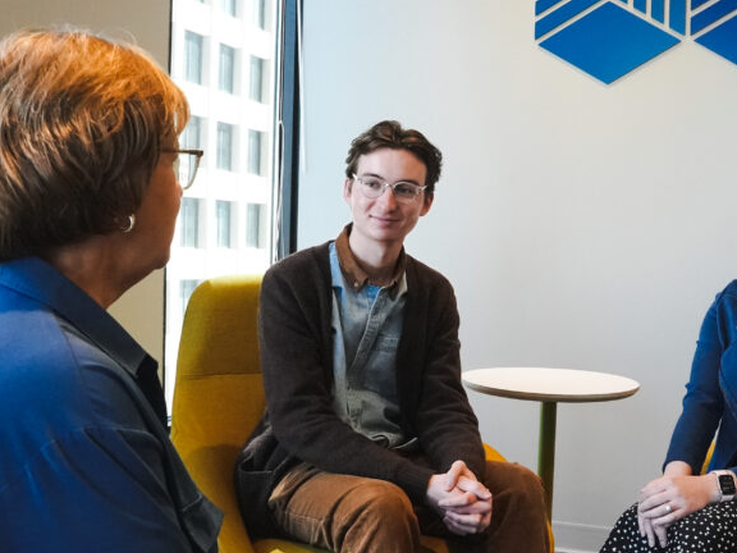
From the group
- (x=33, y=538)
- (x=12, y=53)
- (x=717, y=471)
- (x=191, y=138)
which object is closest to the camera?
(x=33, y=538)

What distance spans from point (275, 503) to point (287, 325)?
1.23ft

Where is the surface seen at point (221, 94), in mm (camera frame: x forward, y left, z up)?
(3727, 484, 606)

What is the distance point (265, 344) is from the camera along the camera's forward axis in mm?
2410

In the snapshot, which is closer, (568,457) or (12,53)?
(12,53)

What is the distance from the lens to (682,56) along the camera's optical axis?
3.51 metres

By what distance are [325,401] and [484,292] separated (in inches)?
59.5

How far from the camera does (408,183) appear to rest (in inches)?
98.5

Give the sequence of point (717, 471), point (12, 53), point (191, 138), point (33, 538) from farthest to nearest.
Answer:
point (191, 138), point (717, 471), point (12, 53), point (33, 538)

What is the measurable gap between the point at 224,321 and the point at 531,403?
147 centimetres

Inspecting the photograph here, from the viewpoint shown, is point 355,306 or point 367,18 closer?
point 355,306

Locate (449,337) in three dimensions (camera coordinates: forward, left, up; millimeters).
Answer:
(2586, -191, -143)

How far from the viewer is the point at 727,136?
3.46 meters

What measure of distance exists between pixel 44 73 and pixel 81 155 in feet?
0.29

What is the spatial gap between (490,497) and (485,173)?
1738 millimetres

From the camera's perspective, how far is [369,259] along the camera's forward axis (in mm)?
2493

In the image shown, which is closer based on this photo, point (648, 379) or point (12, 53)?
point (12, 53)

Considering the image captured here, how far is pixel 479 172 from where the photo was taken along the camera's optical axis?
3.79 meters

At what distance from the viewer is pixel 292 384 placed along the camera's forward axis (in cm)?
235

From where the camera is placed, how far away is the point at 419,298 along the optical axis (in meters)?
2.54

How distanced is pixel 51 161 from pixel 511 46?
287 centimetres

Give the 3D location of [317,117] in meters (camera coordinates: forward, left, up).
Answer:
(4.04, 0.18, 0.58)

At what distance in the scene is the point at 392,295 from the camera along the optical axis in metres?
2.52
